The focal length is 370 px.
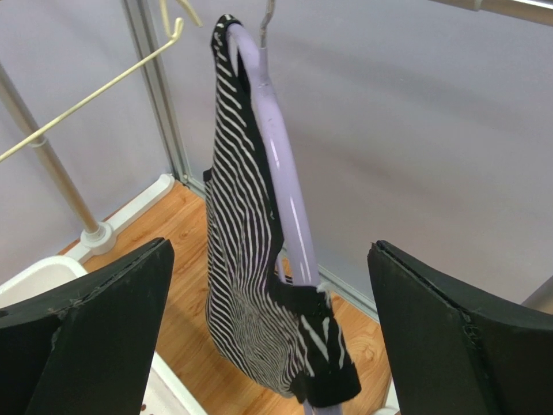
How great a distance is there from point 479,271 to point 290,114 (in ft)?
1.017

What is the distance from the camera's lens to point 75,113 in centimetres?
59.0

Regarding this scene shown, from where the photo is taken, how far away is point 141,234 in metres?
0.713

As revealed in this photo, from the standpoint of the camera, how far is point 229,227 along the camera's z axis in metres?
0.336

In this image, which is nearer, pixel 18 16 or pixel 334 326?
pixel 334 326

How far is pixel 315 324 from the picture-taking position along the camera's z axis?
14.5 cm

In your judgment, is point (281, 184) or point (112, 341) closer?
point (112, 341)

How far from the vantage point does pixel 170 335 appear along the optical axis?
593 mm

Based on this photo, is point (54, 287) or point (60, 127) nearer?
point (54, 287)

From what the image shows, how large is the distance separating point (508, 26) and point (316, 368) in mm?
293

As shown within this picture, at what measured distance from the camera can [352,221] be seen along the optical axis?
553 millimetres

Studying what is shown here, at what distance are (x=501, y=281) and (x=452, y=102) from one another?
231mm

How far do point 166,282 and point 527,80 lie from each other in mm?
316

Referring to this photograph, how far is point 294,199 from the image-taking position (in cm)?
16.1

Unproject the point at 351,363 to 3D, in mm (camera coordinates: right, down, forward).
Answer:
(30, 63, 149)

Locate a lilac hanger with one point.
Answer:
(278,146)

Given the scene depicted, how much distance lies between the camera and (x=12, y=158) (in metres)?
0.548

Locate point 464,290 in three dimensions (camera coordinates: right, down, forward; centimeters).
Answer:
(4.6, 2.0, 9.2)
